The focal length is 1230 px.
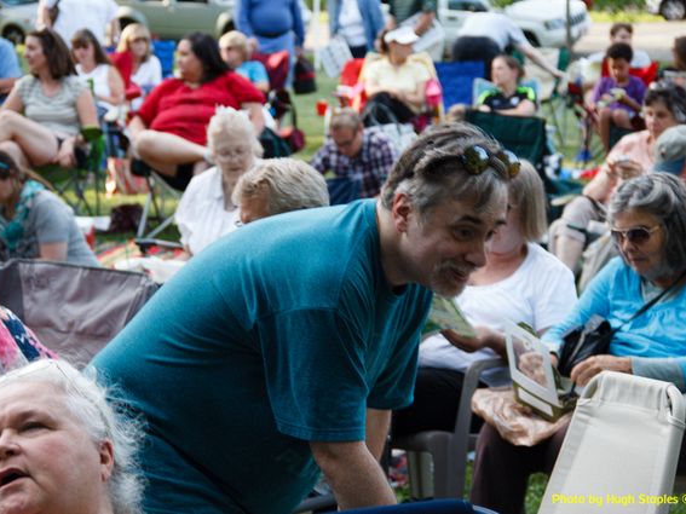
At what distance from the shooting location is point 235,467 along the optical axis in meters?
2.46

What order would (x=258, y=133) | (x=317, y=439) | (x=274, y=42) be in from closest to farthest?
(x=317, y=439)
(x=258, y=133)
(x=274, y=42)

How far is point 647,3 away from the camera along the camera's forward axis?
28234 mm

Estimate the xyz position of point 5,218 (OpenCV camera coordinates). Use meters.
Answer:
(-1.66, -0.19, 6.06)

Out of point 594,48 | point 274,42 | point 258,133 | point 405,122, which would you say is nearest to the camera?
point 258,133

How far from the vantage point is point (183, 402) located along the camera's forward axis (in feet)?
7.99

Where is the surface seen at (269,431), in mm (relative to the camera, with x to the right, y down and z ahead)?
(-145, 342, 2419)

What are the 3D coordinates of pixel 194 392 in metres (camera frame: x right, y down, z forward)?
(-0.29, 0.27, 2.42)

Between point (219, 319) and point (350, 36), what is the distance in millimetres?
12779

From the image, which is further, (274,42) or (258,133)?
(274,42)

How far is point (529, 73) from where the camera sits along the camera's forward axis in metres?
14.5

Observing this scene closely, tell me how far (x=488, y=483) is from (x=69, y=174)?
19.5 feet

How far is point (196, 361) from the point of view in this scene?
2.41m

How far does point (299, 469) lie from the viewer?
2531 millimetres

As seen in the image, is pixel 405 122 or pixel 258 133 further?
pixel 405 122

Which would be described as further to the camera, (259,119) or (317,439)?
(259,119)

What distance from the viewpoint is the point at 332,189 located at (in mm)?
6965

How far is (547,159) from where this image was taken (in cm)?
883

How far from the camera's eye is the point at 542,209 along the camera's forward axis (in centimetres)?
451

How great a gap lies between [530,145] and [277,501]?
21.4 feet

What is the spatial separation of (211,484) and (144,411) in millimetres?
197

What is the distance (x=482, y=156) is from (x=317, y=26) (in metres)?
18.3

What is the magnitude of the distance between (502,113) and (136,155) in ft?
9.83
